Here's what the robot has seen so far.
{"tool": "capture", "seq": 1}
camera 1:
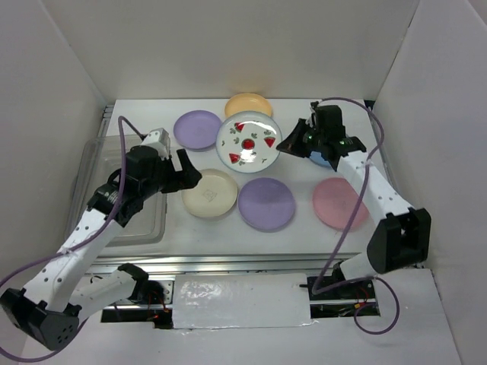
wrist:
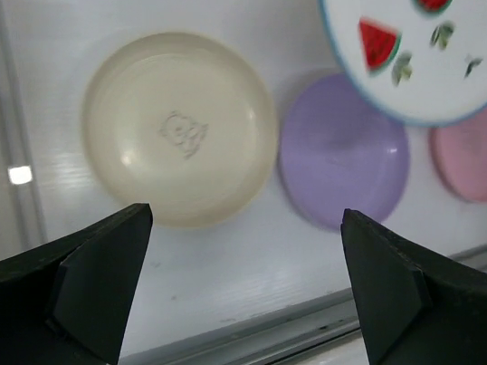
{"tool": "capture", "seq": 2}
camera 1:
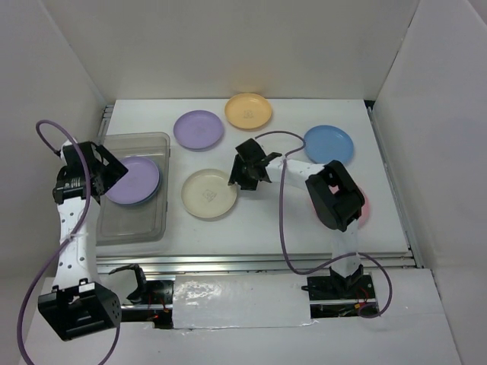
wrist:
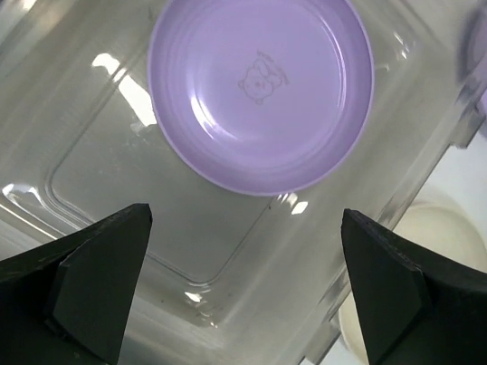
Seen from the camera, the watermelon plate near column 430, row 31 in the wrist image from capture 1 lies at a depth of two hundred forty-five millimetres.
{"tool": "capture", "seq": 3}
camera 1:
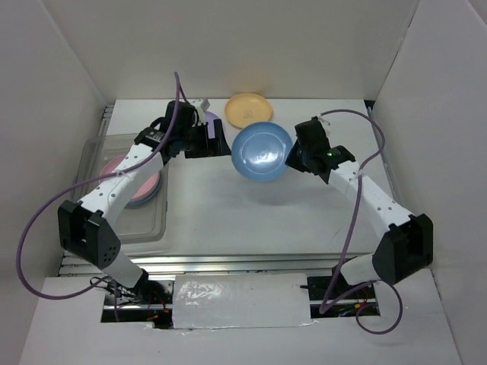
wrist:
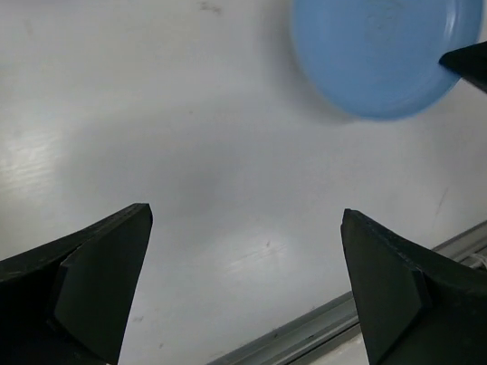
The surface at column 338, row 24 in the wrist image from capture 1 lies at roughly two hundred twenty-four millimetres from the camera.
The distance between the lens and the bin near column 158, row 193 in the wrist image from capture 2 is three hundred twenty-five millimetres.
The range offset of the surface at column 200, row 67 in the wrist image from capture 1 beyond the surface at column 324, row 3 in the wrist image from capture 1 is one hundred sixty-three millimetres.
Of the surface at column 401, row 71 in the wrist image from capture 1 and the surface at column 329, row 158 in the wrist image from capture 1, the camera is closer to the surface at column 401, row 71 in the wrist image from capture 1.
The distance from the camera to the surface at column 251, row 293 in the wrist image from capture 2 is three hundred sixty millimetres.
